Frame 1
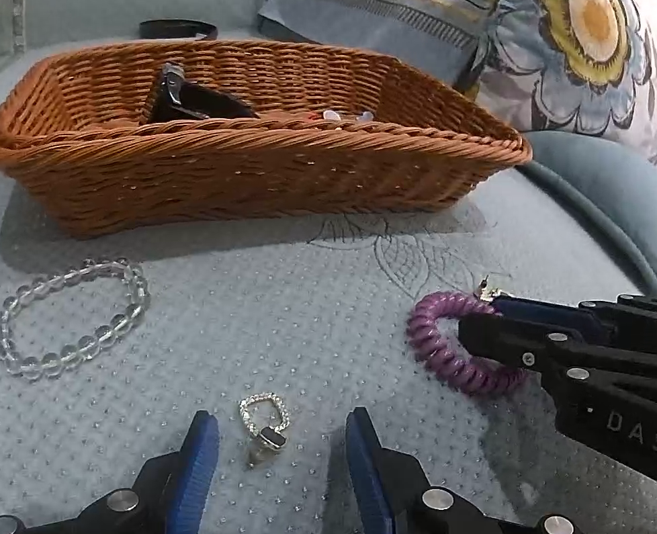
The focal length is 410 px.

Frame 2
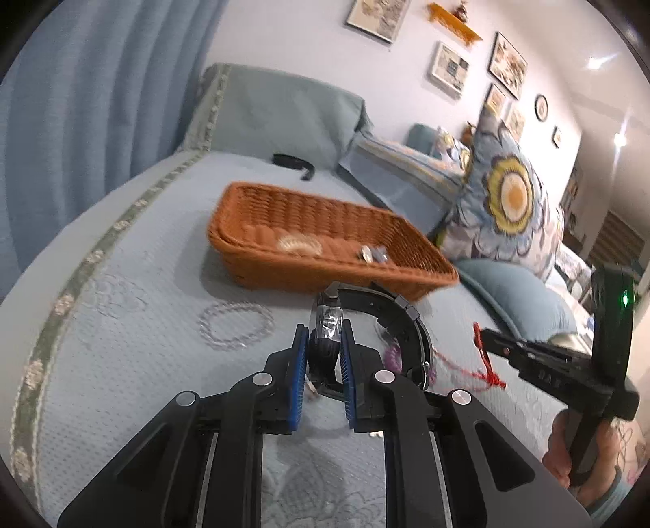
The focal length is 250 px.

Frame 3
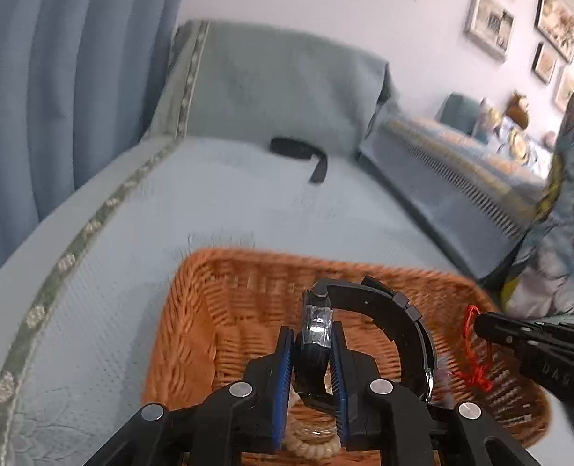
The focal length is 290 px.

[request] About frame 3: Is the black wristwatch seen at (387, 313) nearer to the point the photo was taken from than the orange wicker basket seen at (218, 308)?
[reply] yes
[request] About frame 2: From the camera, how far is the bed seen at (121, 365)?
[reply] 12.9 cm
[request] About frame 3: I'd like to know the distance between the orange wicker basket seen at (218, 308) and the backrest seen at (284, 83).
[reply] 89.0 cm
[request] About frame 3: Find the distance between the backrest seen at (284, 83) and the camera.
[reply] 90.5 cm
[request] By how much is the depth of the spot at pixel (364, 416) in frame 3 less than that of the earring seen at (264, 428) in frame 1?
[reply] 5.5 cm
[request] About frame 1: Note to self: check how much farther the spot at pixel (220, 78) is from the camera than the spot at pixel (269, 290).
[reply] 11.6 cm
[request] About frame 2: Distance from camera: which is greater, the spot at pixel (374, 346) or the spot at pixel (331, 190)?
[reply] the spot at pixel (331, 190)
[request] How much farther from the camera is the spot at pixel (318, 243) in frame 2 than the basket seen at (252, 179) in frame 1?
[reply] 17.6 cm
